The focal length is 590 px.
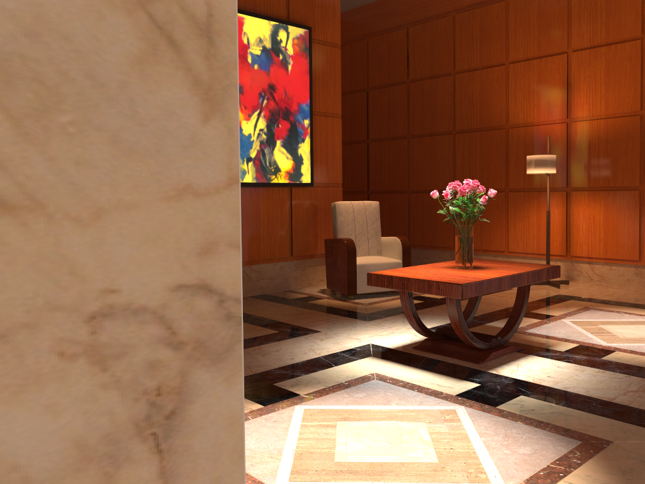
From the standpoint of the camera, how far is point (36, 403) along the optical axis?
0.23 m

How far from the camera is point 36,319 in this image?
9.0 inches

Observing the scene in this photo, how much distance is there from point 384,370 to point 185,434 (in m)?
3.32

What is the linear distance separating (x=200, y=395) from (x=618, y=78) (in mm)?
7153

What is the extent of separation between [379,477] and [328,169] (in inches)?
190

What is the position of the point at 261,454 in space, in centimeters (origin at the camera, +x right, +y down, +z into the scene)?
(-24, 85, 240)

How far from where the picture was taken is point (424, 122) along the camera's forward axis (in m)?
8.33

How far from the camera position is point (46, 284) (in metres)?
0.23

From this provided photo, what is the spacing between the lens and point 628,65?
627cm

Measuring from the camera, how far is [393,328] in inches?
180

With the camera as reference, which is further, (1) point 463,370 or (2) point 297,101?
(2) point 297,101

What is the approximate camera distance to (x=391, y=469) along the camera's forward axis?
2.25 metres

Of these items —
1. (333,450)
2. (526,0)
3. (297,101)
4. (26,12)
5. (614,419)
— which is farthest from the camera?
(526,0)

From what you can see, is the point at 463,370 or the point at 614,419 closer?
the point at 614,419

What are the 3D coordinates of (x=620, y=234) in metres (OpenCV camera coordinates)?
(3.28, -0.09, 6.46)

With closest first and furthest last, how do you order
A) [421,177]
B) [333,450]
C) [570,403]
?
[333,450] → [570,403] → [421,177]

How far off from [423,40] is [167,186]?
860 cm

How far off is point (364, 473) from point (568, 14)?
630cm

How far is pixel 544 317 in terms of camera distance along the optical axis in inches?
194

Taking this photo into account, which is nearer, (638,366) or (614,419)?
(614,419)

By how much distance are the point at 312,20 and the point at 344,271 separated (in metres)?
2.82

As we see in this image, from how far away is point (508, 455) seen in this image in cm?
236

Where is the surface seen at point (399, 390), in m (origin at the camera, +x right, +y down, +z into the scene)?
(0.41, 0.78, 3.14)
